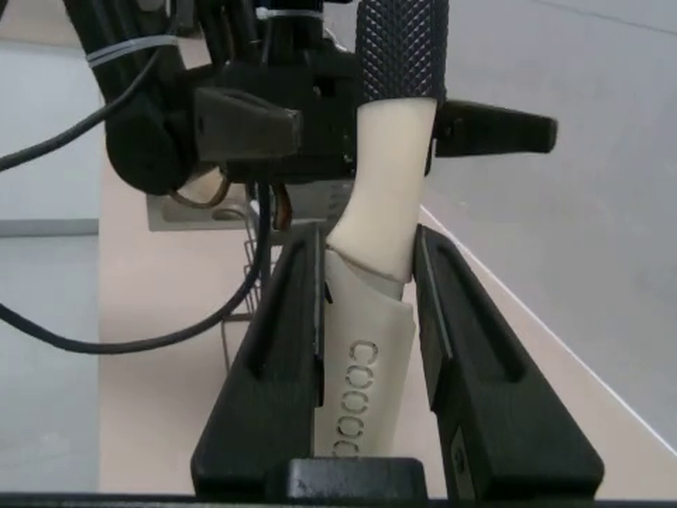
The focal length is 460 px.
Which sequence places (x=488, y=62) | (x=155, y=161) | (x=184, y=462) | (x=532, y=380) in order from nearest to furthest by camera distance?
(x=532, y=380) < (x=155, y=161) < (x=184, y=462) < (x=488, y=62)

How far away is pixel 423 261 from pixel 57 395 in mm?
1547

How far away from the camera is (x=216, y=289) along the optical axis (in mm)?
605

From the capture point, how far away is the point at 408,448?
0.451m

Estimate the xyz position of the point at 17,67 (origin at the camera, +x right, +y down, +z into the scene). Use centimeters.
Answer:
(-106.1, -61.8, 149.3)

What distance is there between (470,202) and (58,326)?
142.9cm

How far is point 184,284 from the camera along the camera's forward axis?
603 millimetres

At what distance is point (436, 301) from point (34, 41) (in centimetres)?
184.3

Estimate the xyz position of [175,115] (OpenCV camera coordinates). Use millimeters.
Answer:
(-107, -91, 299)

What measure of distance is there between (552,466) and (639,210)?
0.561 m

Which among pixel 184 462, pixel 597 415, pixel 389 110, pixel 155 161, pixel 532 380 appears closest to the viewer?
pixel 532 380

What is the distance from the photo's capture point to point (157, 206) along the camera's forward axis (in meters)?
0.756

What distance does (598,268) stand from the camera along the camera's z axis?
57.3cm

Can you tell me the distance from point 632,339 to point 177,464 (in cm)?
51.3

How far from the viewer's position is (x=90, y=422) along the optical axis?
1.260m

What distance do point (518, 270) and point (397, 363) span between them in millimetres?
637

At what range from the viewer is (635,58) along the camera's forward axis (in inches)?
20.29

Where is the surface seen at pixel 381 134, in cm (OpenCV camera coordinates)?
(1.0, -2.8, 10.7)

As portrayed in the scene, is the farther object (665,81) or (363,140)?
(665,81)

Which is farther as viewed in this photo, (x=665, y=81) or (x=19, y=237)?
(x=19, y=237)

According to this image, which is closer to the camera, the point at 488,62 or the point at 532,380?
the point at 532,380

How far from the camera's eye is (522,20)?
658 millimetres

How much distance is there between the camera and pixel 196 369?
0.490 metres
